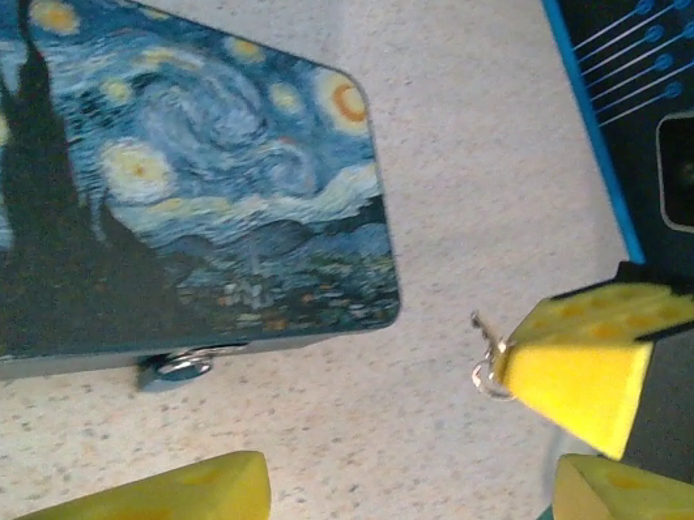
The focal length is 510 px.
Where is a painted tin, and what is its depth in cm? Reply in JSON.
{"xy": [195, 174], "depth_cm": 18.5}
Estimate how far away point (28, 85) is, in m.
0.15
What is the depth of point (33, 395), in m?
0.20
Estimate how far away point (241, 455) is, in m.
0.09
